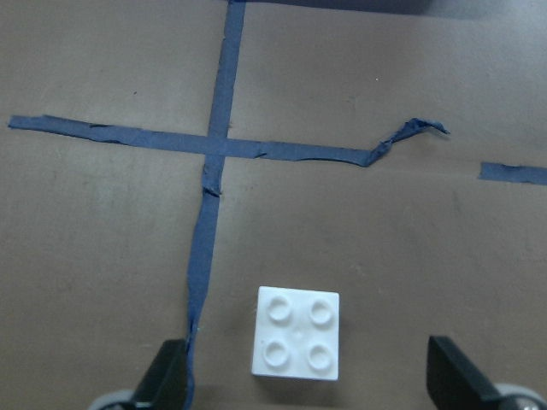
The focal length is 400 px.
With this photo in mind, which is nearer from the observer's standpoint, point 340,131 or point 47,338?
point 47,338

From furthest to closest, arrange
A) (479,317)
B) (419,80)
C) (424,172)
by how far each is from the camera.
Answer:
(419,80) > (424,172) > (479,317)

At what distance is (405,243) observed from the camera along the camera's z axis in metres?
0.186

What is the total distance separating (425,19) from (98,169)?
20.6cm

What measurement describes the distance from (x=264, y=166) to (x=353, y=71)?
3.08 inches

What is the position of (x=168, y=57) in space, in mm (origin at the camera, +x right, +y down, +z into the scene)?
(-58, -80, 217)

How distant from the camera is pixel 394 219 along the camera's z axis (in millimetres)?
190

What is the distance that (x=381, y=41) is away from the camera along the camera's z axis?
231mm

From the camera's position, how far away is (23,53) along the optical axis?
0.212 metres

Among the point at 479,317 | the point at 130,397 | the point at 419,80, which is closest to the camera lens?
the point at 130,397

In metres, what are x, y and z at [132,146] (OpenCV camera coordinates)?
(-0.070, -0.029, 0.196)

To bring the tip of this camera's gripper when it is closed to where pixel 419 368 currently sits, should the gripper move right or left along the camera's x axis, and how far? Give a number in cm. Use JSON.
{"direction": "right", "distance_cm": 4.8}

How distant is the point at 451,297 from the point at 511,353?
3.3 centimetres

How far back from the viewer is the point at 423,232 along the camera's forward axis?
18.9 centimetres

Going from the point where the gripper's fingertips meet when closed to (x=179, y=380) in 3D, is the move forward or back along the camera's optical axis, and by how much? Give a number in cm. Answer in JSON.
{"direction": "back", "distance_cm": 2.2}

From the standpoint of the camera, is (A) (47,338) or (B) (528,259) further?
(B) (528,259)

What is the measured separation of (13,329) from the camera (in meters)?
0.161

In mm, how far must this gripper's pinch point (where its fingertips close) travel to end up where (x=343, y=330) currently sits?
20

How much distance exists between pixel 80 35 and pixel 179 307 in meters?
0.160

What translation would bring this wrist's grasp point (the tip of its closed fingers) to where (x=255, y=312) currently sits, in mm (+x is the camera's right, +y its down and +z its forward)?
(-20, -12, 11)

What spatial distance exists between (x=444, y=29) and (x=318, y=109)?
100 millimetres

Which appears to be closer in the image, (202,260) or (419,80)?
(202,260)

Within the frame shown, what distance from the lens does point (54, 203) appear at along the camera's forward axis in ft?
0.598

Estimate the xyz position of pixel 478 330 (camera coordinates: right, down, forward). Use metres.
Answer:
(0.089, 0.055, 0.173)

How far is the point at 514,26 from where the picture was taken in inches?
9.56

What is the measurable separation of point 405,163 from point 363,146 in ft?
0.075

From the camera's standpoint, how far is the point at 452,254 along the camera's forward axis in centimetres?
18.6
